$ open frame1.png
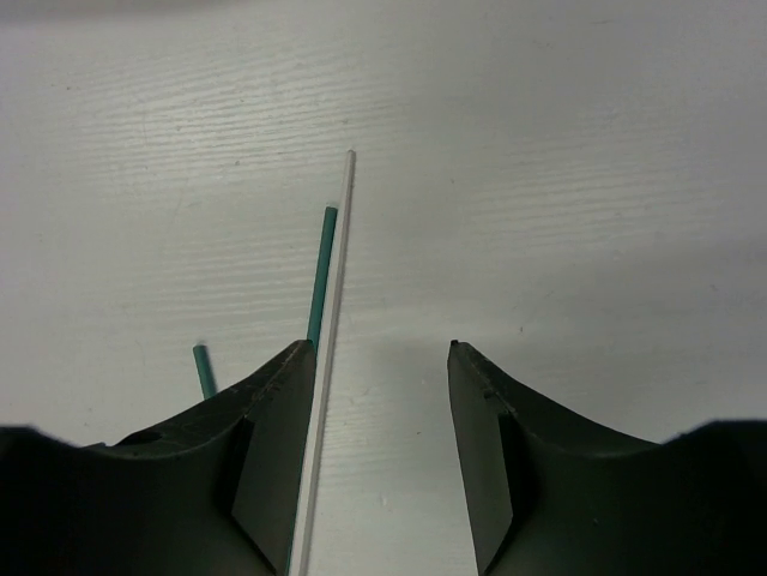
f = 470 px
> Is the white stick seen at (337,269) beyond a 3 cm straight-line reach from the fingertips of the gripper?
yes
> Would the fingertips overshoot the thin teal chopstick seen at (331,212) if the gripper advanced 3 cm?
no
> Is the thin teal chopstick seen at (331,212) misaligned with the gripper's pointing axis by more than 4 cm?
no
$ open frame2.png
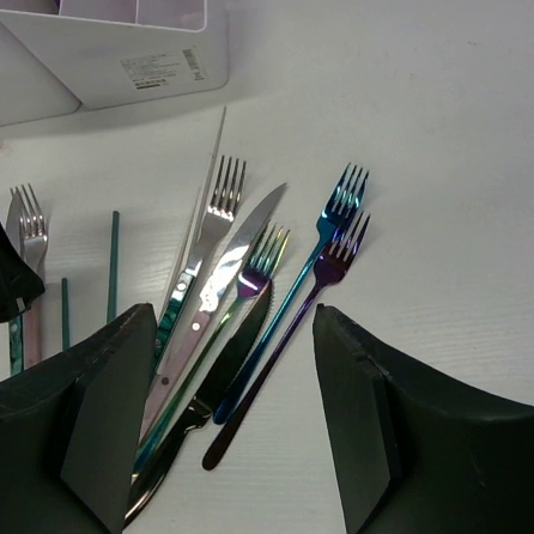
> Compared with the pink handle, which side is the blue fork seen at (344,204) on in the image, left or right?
right
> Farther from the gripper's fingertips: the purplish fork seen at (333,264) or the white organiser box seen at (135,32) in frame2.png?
the white organiser box
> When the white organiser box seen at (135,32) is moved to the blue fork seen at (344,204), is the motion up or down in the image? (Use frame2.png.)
down
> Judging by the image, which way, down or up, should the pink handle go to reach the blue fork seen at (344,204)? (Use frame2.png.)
up
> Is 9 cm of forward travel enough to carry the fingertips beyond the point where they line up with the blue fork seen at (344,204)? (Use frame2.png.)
no
